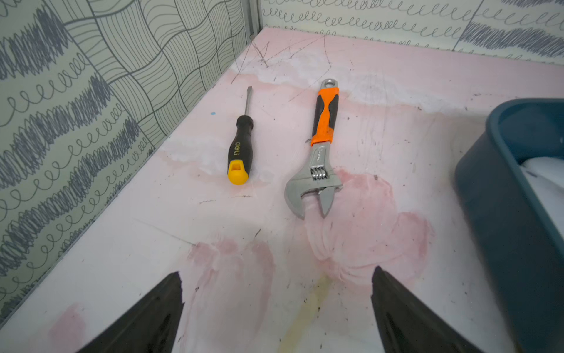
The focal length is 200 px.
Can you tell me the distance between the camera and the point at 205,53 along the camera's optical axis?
1.159ft

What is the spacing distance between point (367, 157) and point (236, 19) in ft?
1.265

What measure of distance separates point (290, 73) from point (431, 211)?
25.5 centimetres

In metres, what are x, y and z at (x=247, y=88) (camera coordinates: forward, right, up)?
(0.289, -0.044, 0.113)

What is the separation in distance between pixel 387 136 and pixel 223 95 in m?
0.229

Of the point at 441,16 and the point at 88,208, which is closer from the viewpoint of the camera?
the point at 88,208

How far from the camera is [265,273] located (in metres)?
0.165

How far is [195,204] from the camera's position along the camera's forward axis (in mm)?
202

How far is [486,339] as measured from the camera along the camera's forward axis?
135 mm

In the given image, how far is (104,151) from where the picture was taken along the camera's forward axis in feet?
0.791

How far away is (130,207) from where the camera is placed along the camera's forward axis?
0.672 feet

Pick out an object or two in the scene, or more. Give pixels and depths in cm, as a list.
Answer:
- screwdriver (240, 153): 20.2 cm
- orange-handled wrench (320, 153): 21.5 cm
- blue box (513, 214): 13.1 cm

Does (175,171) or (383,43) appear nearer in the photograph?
(175,171)

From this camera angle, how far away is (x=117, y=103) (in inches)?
9.46

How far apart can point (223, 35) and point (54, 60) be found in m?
0.275

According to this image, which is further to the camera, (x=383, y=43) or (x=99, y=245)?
(x=383, y=43)

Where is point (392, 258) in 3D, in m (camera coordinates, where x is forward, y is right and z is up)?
(0.165, 0.096, -0.068)

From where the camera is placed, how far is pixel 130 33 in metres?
0.234
